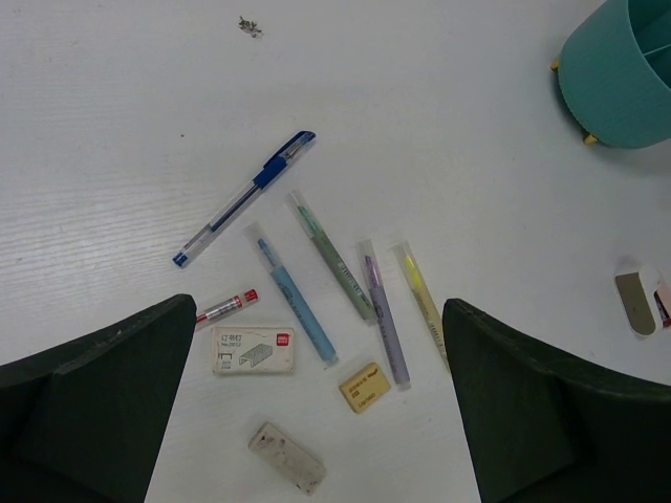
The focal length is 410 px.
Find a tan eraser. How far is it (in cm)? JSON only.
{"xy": [364, 387], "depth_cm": 29.7}
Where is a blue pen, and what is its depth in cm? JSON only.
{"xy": [246, 199], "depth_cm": 30.9}
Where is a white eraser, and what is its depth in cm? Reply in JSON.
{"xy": [286, 456], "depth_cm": 27.4}
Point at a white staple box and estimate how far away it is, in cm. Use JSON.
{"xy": [252, 348], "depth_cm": 27.7}
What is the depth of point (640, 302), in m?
0.38
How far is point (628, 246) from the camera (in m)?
0.41
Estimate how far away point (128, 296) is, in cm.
27.6
